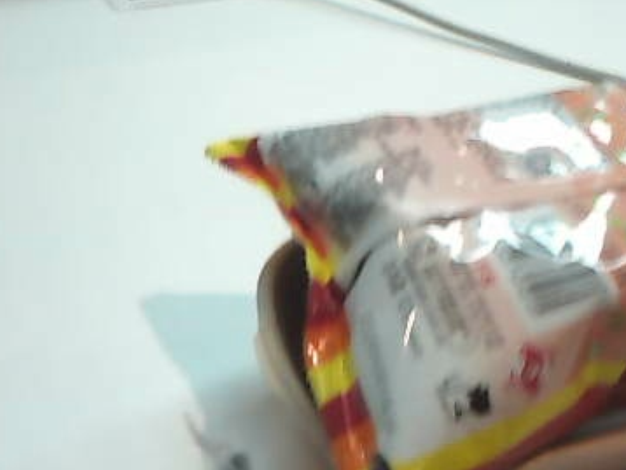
Question: The point at <411, 465> — depth? [inches] A rough figure will do. Leave out the unit.
Answer: 7

Question: Tell me how far into the scene the point at <158, 67> sits, measured from the camera. [inches] A rough figure will do. Leave out the unit.
Answer: 18

Question: Which one is more in the foreground, the point at <153, 168> or the point at <385, 70>?
Answer: point at <153, 168>

Question: What is the depth value of the point at <263, 399>? [inches] A rough figure will do. Leave out the unit.
Answer: 11

Question: If you stretched a string from the point at <530, 77> straight to the point at <153, 168>, how long would it be? [inches] A rough figure will do. Leave out the unit.
Answer: 10

Question: The point at <394, 273> — depth? [inches] A rough figure will do. Leave out the unit.
Answer: 8

Question: Tell me the distance between the camera and the point at <530, 77>. [inches] A rough figure will do. Leave out the unit.
Answer: 19

